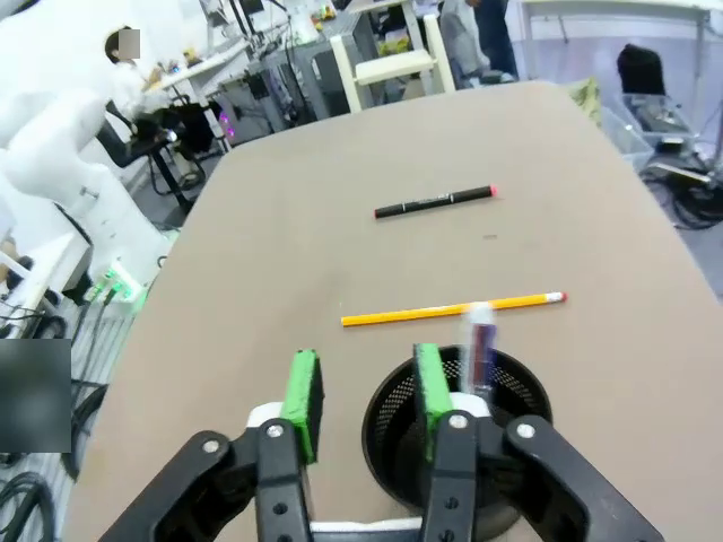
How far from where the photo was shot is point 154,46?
268.4 cm

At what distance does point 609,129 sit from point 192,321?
7.438 ft

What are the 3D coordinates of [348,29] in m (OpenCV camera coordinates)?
(-0.072, -1.314, 1.883)

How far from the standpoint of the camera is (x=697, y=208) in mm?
1402

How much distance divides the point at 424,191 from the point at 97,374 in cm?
60.9

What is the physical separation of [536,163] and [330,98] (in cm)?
235.8

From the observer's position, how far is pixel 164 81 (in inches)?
78.03

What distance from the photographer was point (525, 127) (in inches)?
19.47

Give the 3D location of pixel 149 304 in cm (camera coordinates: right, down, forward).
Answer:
(-25.9, 3.1, 45.3)

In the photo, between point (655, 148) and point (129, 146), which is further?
point (129, 146)

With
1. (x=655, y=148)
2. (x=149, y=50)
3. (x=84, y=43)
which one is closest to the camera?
(x=655, y=148)

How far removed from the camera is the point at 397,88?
305.6 centimetres

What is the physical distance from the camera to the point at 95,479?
0.966 ft

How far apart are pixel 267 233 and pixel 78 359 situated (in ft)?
1.62

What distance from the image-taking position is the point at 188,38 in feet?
9.56

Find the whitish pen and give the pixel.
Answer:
(480, 347)

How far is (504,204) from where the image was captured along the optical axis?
1.302 feet

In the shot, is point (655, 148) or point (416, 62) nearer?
point (416, 62)
